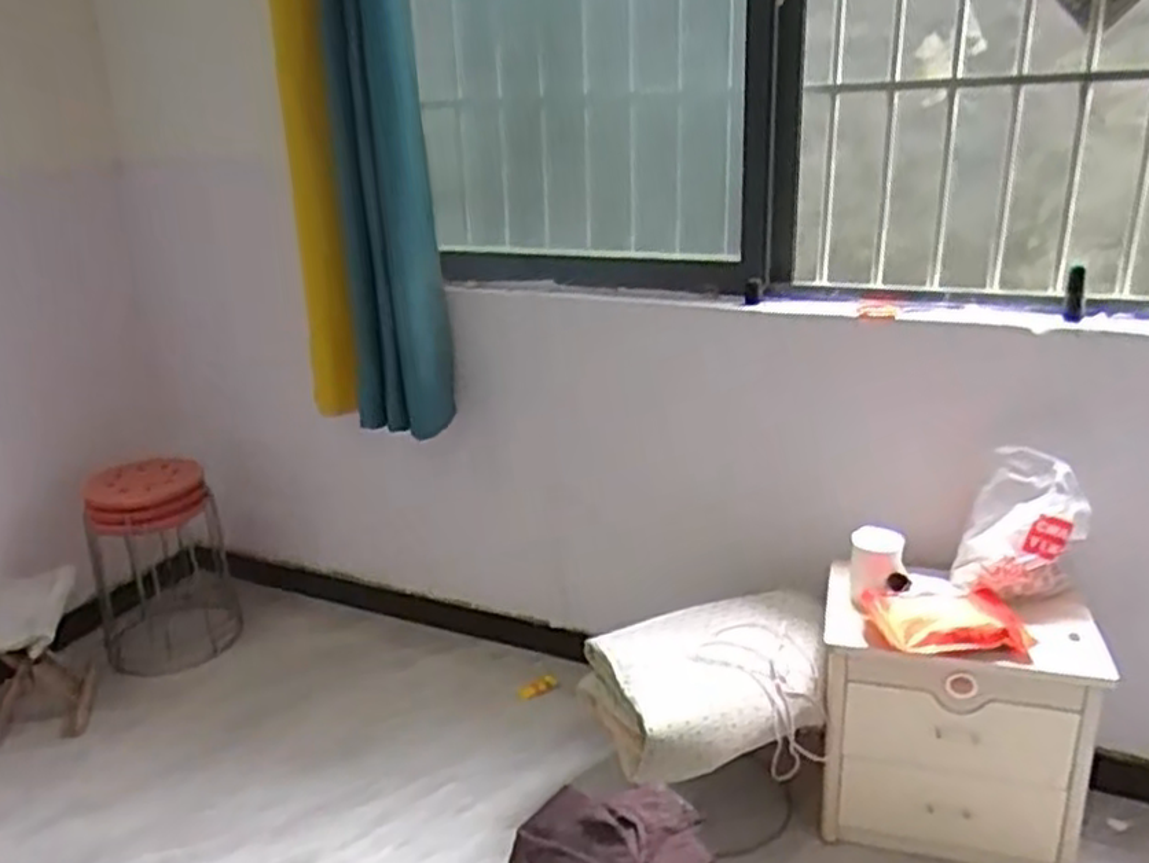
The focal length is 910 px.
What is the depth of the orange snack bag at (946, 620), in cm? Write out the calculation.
Edge pixels: (862, 617), (1025, 625)
True size ≈ 29.2 cm
Apparent size = √((1025 − 862)² + (625 − 617)²) = 163 px
Distance = focal length × true size / apparent size = 910 × 29.2 / 163 = 163.0 cm
